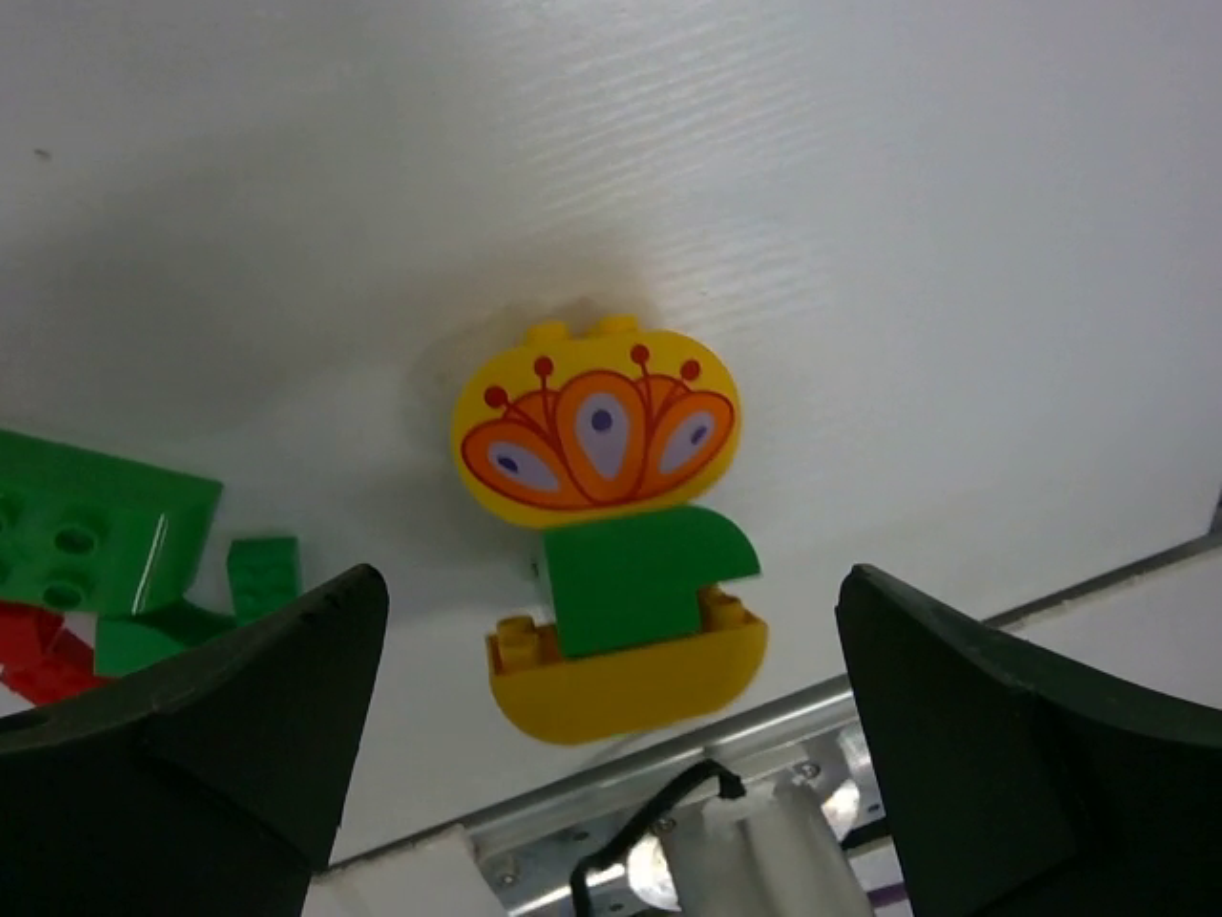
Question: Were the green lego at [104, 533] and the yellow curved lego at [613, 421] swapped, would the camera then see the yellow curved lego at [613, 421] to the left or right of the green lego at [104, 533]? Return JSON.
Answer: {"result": "left"}

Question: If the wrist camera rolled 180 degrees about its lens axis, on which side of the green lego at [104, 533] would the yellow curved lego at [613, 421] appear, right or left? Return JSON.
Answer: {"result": "left"}

